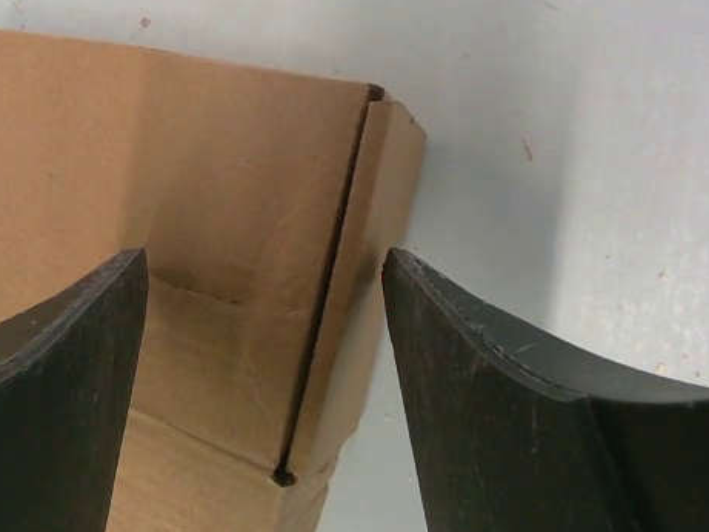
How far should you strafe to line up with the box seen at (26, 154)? It's 7.1cm to the left.
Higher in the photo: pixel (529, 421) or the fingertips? In the photo, the fingertips appear higher than pixel (529, 421).
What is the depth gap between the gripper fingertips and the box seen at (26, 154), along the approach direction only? Around 4.2cm forward.
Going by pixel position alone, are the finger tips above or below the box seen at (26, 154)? In the photo, the finger tips are below the box seen at (26, 154).
